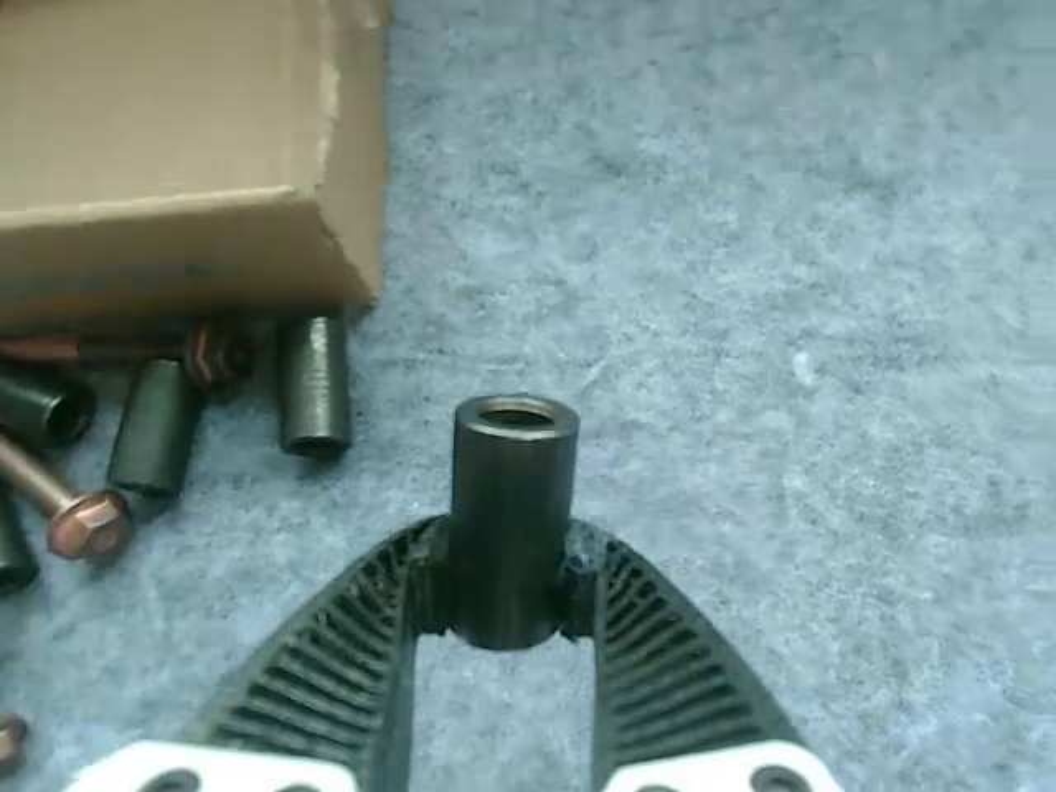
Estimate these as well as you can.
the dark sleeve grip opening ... 17 mm
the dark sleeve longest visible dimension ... 37 mm
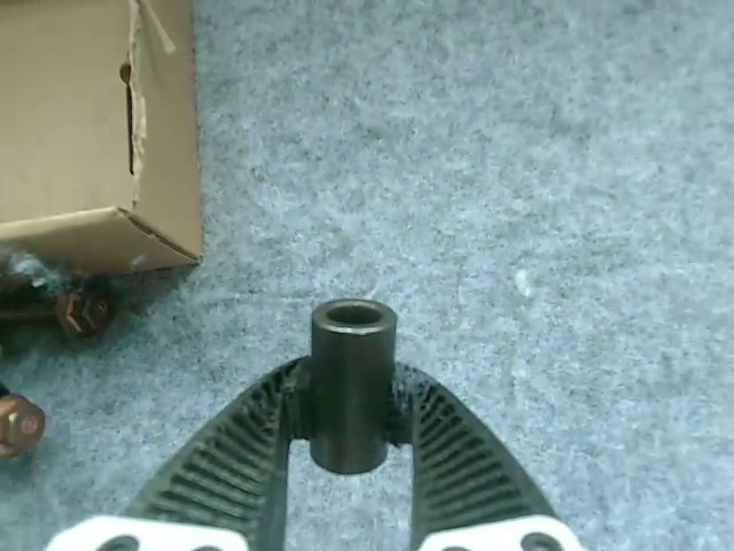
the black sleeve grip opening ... 17 mm
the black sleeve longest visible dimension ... 38 mm
